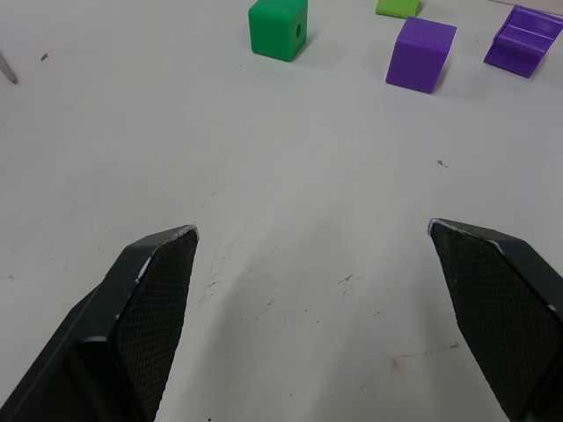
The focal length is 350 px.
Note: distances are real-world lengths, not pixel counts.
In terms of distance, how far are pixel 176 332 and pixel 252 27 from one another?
0.659ft

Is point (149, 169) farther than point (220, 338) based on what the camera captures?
Yes

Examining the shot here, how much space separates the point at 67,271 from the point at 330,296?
108mm

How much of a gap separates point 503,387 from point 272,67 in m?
0.212

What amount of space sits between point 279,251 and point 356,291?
1.38 inches

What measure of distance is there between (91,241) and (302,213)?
0.093 meters

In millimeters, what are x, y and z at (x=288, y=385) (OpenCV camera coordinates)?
(3, 59, 114)

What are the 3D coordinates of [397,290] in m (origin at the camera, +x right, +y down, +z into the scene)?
(0.045, 0.032, 0.133)

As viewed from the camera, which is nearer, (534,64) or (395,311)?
(395,311)

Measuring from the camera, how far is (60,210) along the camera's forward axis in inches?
6.24

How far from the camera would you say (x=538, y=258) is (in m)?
0.068

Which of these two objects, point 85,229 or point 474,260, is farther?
point 85,229

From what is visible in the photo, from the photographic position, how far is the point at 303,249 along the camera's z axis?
145mm

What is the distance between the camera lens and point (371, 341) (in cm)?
12.2

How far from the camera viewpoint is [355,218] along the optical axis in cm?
15.4

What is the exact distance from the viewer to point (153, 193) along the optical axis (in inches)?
6.41

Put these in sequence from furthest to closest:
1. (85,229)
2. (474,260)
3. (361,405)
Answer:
(85,229), (361,405), (474,260)

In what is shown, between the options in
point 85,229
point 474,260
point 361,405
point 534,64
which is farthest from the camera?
point 534,64

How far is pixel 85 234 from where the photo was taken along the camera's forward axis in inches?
5.95

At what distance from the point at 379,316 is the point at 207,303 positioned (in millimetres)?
65

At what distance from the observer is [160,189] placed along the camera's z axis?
0.164 metres

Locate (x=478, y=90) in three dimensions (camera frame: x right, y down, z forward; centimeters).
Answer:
(12.2, -7.4, 21.2)

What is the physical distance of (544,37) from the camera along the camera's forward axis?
0.208m
